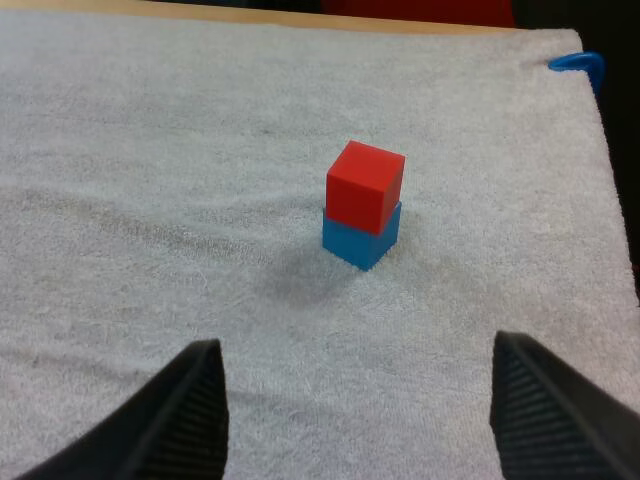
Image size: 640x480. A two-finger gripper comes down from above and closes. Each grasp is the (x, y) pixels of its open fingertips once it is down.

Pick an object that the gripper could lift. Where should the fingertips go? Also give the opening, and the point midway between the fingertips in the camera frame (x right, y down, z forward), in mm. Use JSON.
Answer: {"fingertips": [[315, 199], [412, 197]], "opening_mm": 66, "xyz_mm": [25, -35, 414]}

